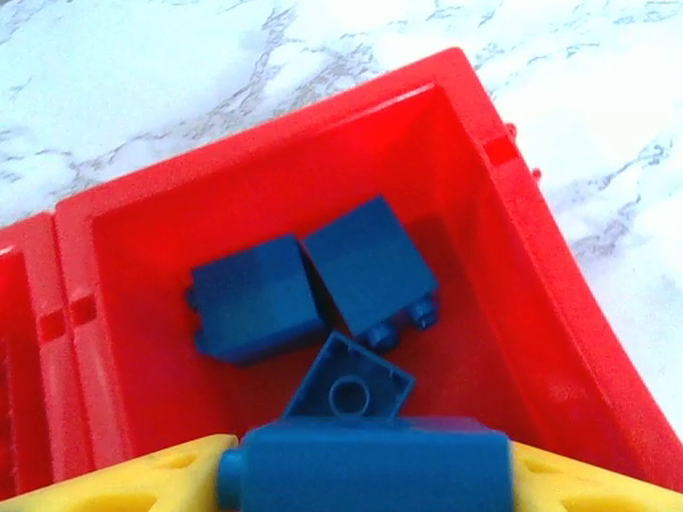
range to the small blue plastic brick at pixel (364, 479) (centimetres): 7.4
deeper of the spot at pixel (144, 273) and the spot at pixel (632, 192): spot at pixel (632, 192)
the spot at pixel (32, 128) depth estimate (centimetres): 26.2
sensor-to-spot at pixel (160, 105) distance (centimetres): 25.2
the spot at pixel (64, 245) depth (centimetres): 13.8
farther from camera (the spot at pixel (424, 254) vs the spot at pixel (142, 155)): spot at pixel (142, 155)
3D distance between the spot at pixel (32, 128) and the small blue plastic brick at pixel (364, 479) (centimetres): 26.2
